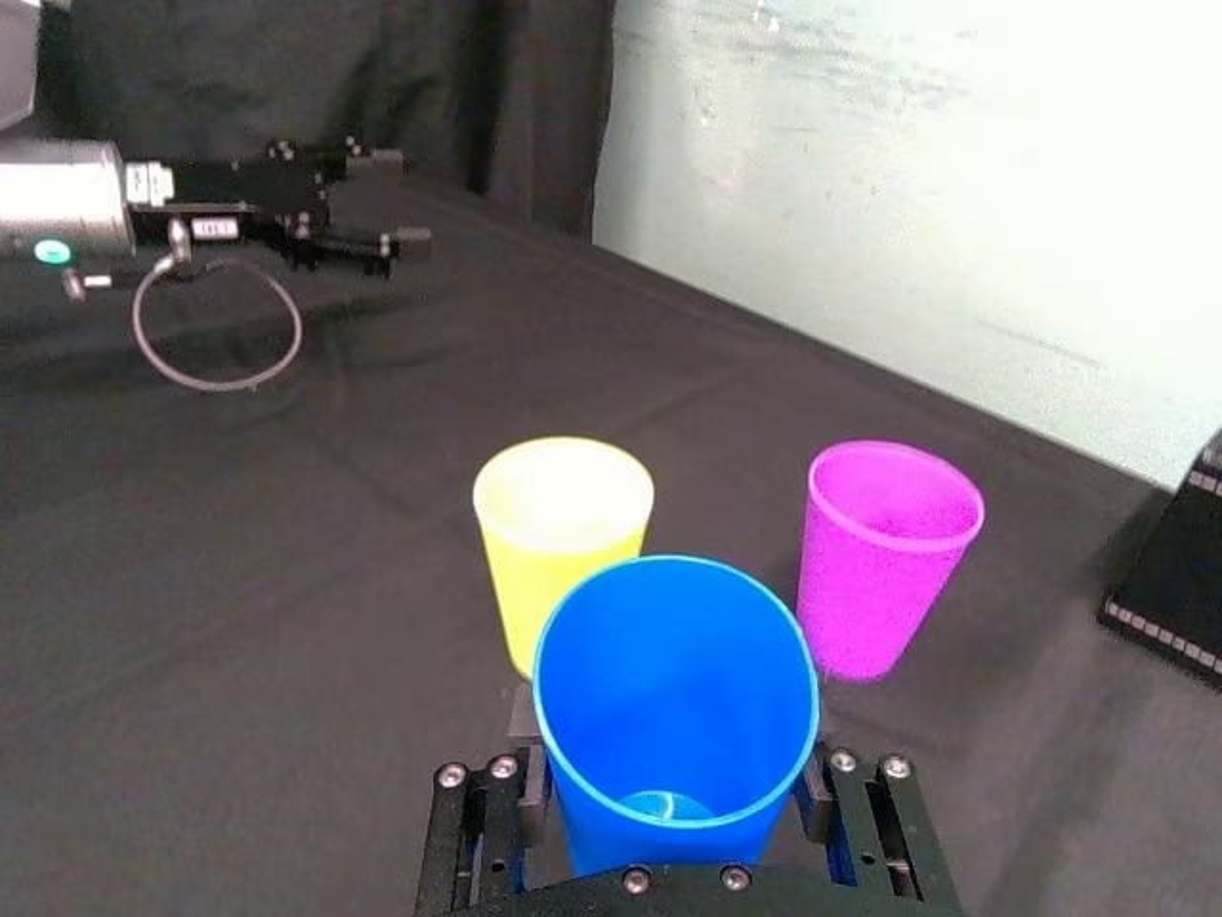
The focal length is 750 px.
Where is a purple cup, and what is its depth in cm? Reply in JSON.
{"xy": [892, 511], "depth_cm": 31.4}
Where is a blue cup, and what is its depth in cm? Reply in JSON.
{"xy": [676, 688], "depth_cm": 19.1}
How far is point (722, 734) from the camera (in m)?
0.19
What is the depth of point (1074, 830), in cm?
26.1
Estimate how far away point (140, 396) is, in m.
0.46
